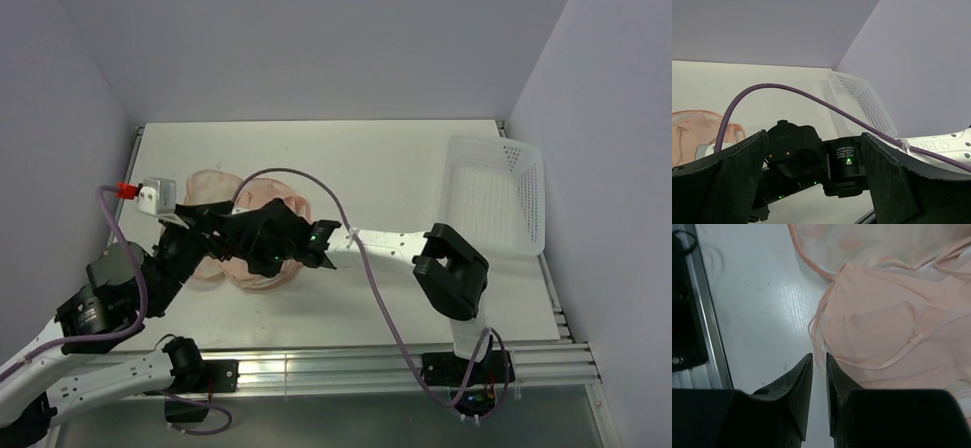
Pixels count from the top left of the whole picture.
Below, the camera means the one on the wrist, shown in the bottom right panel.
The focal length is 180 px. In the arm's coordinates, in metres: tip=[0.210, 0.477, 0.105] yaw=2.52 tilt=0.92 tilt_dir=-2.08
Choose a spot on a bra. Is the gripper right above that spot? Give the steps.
Bra: pixel (882, 326)
Where the gripper would land: (832, 352)
Offset right in the picture ≈ 0.056 m
Offset up in the picture ≈ 0.028 m
Picture right, in the arm's axes = (cos(yaw), sin(yaw)) = (cos(2.52), sin(2.52)) = (-0.813, 0.582)
Picture up, in the arm's axes = (-sin(yaw), cos(yaw)) = (-0.582, -0.813)
Move = offset right * picture right + offset up * picture up = 0.056 * (-0.813, 0.582) + 0.028 * (-0.582, -0.813) = (-0.062, 0.010) m
Goal = tip + move = (0.210, 0.477) + (-0.062, 0.010) = (0.148, 0.487) m
Length of the move = sqrt((-0.062)^2 + 0.010^2) = 0.063 m
Lined up (within 0.02 m)? 0.063 >= 0.02, so no
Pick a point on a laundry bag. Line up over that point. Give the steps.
Laundry bag: pixel (873, 242)
Where the gripper would land: (832, 352)
Offset right in the picture ≈ 0.052 m
Offset up in the picture ≈ 0.135 m
Picture right, in the arm's axes = (cos(yaw), sin(yaw)) = (cos(2.52), sin(2.52)) = (-0.813, 0.582)
Picture up, in the arm's axes = (-sin(yaw), cos(yaw)) = (-0.582, -0.813)
Move = offset right * picture right + offset up * picture up = 0.052 * (-0.813, 0.582) + 0.135 * (-0.582, -0.813) = (-0.121, -0.079) m
Goal = tip + move = (0.210, 0.477) + (-0.121, -0.079) = (0.089, 0.398) m
Length of the move = sqrt((-0.121)^2 + (-0.079)^2) = 0.145 m
Lined up before moving (within 0.02 m)? 0.145 >= 0.02, so no
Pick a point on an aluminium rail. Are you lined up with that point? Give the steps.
Aluminium rail: pixel (704, 326)
Where the gripper would land: (832, 352)
Offset right in the picture ≈ -0.184 m
Offset up in the picture ≈ 0.034 m
Picture right, in the arm's axes = (cos(yaw), sin(yaw)) = (cos(2.52), sin(2.52)) = (-0.813, 0.582)
Picture up, in the arm's axes = (-sin(yaw), cos(yaw)) = (-0.582, -0.813)
Move = offset right * picture right + offset up * picture up = -0.184 * (-0.813, 0.582) + 0.034 * (-0.582, -0.813) = (0.130, -0.135) m
Goal = tip + move = (0.210, 0.477) + (0.130, -0.135) = (0.340, 0.342) m
Length of the move = sqrt(0.130^2 + (-0.135)^2) = 0.187 m
Lined up (within 0.02 m)? 0.187 >= 0.02, so no
